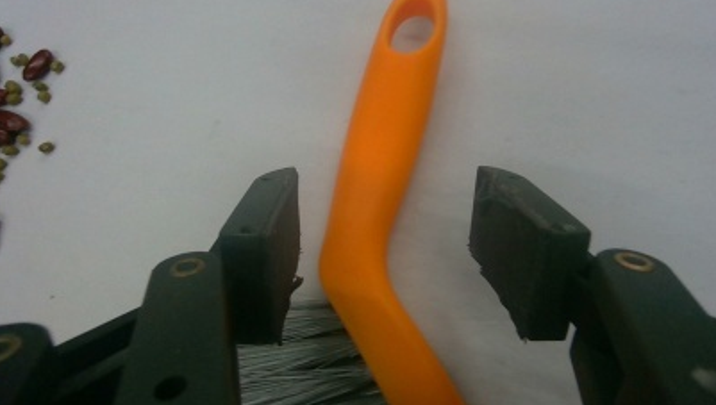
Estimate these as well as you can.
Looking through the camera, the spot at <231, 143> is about 14.3 centimeters away.
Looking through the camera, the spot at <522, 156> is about 12.8 centimeters away.
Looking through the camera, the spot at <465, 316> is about 11.5 centimeters away.
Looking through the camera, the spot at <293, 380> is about 9.9 centimeters away.
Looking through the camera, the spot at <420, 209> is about 12.7 centimeters away.
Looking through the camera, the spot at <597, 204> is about 12.0 centimeters away.
